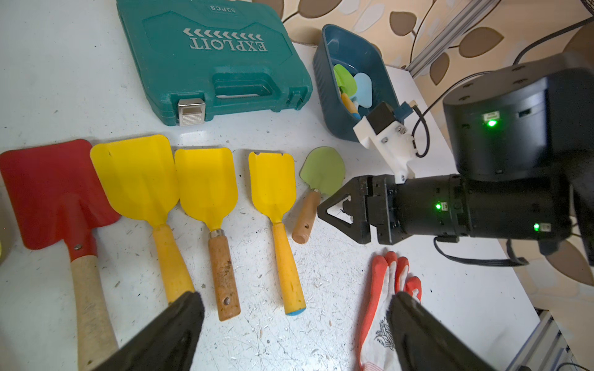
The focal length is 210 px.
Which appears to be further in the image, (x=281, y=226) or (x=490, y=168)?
(x=281, y=226)

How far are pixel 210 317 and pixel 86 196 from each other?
17.3 centimetres

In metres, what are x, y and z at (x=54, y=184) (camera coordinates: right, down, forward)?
(-0.238, 0.000, 0.203)

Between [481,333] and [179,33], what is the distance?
26.73 inches

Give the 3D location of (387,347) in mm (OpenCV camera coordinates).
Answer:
(124, 208, 281)

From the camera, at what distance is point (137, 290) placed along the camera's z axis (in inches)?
8.14

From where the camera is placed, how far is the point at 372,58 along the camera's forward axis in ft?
1.618

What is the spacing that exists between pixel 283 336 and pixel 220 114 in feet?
0.936

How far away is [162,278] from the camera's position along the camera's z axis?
0.685 ft

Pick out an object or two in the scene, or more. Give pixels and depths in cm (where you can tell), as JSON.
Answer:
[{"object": "red shovel", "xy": [47, 193]}, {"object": "storage box", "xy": [324, 83], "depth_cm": 40.8}]

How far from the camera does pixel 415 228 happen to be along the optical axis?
21.2 centimetres

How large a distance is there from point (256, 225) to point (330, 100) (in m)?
0.255

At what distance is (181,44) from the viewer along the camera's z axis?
0.273 metres

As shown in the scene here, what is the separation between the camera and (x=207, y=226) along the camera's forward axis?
9.90 inches

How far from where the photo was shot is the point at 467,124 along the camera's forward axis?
14.7 cm

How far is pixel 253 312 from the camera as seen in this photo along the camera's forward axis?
0.242 metres

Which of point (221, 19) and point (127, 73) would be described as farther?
point (221, 19)

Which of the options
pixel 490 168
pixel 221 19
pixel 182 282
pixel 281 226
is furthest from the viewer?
pixel 221 19
